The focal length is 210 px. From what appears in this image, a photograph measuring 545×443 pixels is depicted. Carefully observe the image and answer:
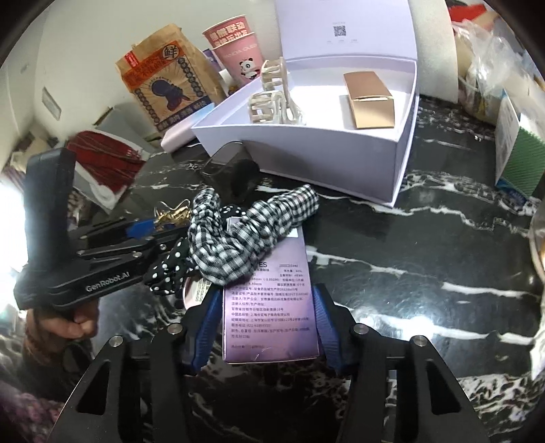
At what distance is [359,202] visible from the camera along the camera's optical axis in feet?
0.500

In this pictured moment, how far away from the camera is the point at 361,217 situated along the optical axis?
0.145 meters

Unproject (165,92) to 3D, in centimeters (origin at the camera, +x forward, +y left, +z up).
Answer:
(31.7, 20.8, 28.3)

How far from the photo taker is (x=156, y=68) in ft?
0.879

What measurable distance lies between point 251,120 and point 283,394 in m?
0.248

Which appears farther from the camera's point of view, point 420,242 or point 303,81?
point 303,81

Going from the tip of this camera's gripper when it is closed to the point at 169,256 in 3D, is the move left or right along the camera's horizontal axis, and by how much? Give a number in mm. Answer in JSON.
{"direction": "left", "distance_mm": 65}

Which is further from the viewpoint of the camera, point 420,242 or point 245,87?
point 245,87

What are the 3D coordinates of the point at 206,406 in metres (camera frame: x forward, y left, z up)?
(0.107, 0.044, -0.124)

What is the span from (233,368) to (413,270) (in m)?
0.135

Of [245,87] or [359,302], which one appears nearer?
[359,302]

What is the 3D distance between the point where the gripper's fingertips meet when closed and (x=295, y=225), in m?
0.046

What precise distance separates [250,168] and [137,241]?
116 millimetres

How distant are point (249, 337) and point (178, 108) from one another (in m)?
0.439

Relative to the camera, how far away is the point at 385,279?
0.381 feet

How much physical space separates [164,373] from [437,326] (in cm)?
14.0

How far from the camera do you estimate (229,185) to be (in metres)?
0.177

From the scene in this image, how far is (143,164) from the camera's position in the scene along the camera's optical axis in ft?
2.714

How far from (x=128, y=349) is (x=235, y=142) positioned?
182 millimetres

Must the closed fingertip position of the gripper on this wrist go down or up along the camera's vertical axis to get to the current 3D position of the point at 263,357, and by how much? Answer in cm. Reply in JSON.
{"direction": "down", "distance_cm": 2.4}

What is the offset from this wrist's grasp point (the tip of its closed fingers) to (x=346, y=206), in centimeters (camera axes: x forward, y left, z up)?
(2.6, -5.9, 5.7)

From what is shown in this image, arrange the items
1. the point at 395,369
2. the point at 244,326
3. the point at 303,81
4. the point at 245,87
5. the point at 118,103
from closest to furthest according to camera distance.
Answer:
the point at 395,369, the point at 244,326, the point at 245,87, the point at 303,81, the point at 118,103

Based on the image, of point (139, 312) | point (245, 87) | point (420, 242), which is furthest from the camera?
point (245, 87)

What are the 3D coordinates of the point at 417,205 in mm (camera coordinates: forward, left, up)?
(130, -114, 20)

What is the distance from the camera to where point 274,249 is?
0.417 feet

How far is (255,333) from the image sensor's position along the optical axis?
0.313 ft

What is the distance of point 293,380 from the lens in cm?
10.3
